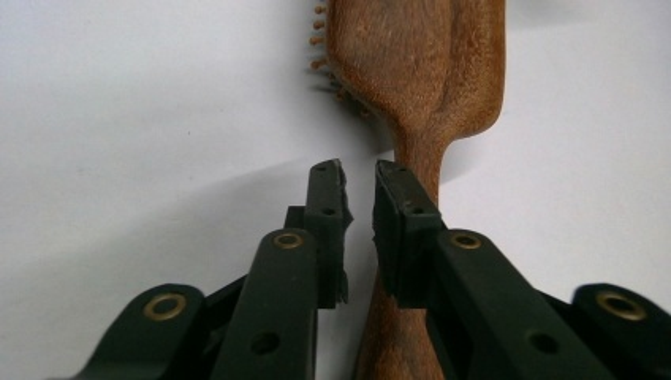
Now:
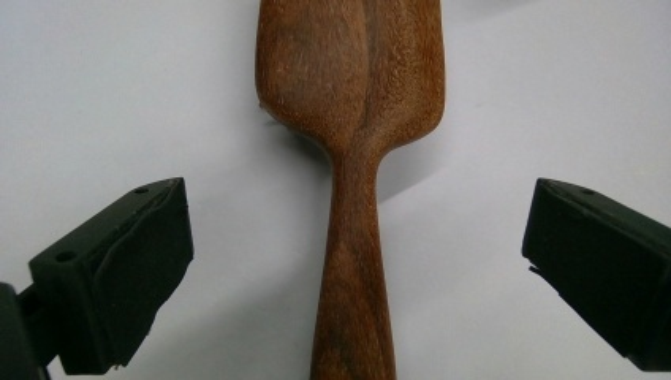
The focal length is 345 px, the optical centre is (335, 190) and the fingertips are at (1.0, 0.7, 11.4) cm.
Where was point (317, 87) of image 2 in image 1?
[399, 57]
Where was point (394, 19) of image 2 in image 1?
[474, 5]
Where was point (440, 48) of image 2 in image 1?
[504, 46]
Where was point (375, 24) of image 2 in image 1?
[459, 4]
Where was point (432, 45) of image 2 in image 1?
[500, 41]
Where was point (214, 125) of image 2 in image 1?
[254, 78]
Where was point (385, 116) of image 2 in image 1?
[459, 103]
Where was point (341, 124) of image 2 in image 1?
[418, 102]
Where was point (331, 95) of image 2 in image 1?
[413, 69]
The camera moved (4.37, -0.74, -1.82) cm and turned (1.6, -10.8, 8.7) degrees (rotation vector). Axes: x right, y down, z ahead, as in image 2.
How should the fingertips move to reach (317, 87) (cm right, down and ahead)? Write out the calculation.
In image 1: (399, 57)
Lens distortion: small
With the camera's turn undone = (399, 57) rotated by (-1.6, 10.8, -8.7) degrees = (447, 48)
Parallax in x = 447 - 317 = 130 px
Pixels from centre = 447 - 335 = 112 px
Depth = (focal length · move right - pixels from centre · move ahead) / parallax = (345 · 4.37 - 112 · (-1.82)) / 130 = (1507.65 - (-203.84)) / 130 = 1711.49 / 130 = 13.2 cm
Right of the camera = (x - centre x) · depth / focal length = (317 - 335) · 13.2 / 345 = -0.7 cm
Down from the camera = (y - centre y) · depth / focal length = (87 - 190) · 13.2 / 345 = -3.9 cm
Offset = (right, down, depth) - fingertips = (-0.7, -3.9, 13.2) - (1.0, 0.7, 11.4) = (-1.7, -4.6, 1.8) cm
Is that point where the fingertips would close? no
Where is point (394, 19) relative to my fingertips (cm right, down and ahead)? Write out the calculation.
In image 1: (474, 5)
Lens distortion: small
With the camera's turn undone = (474, 5) rotated by (-1.6, 10.8, -8.7) degrees = (521, -24)
Parallax in x = 521 - 394 = 127 px
Pixels from centre = 521 - 335 = 186 px
Depth = (focal length · move right - pixels from centre · move ahead) / parallax = (345 · 4.37 - 186 · (-1.82)) / 127 = (1507.65 - (-338.52)) / 127 = 1846.17 / 127 = 14.5 cm
Right of the camera = (x - centre x) · depth / focal length = (394 - 335) · 14.5 / 345 = 2.5 cm
Down from the camera = (y - centre y) · depth / focal length = (19 - 190) · 14.5 / 345 = -7.2 cm
Offset = (right, down, depth) - fingertips = (2.5, -7.2, 14.5) - (1.0, 0.7, 11.4) = (1.5, -7.9, 3.1) cm
Is that point where the fingertips would close? no
